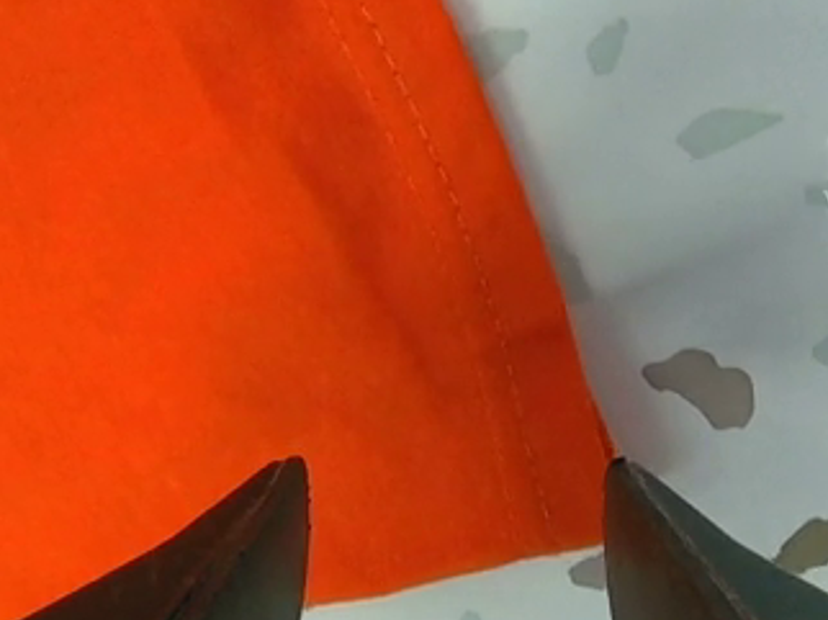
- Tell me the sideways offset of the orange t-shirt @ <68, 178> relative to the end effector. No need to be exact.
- Left by 0.07 metres
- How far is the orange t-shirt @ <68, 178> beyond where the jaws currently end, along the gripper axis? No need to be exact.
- About 0.06 metres
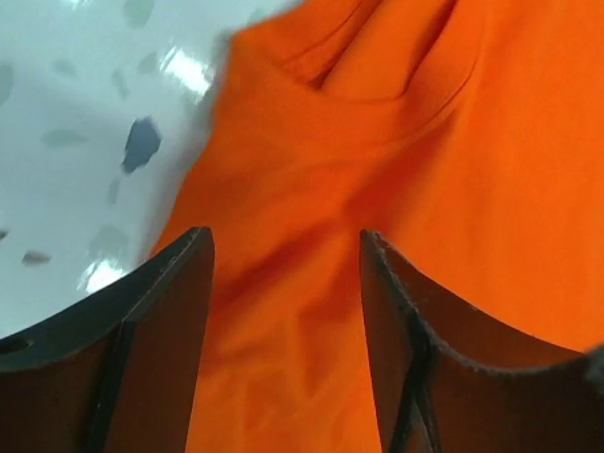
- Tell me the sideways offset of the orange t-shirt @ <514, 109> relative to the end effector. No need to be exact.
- Right by 0.11 metres
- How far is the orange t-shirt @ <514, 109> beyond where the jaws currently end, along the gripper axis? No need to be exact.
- About 0.11 metres
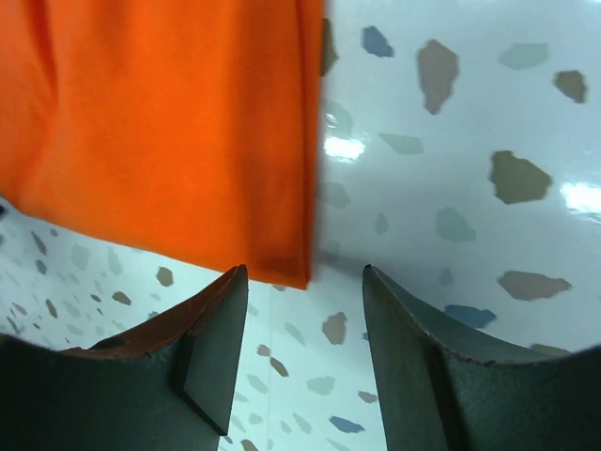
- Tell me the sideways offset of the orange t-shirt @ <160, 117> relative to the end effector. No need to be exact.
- Left by 0.06 metres
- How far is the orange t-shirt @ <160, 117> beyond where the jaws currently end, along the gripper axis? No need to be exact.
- About 0.05 metres
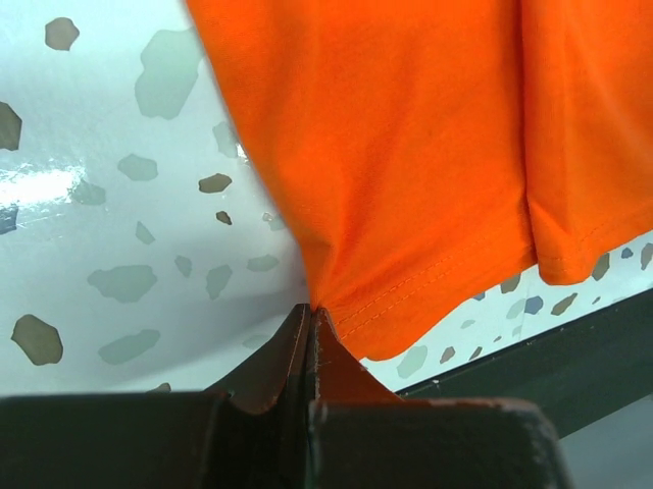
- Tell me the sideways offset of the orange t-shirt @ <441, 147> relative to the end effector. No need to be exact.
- Right by 0.05 metres
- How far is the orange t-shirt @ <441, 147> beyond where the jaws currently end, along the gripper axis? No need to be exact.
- About 0.05 metres
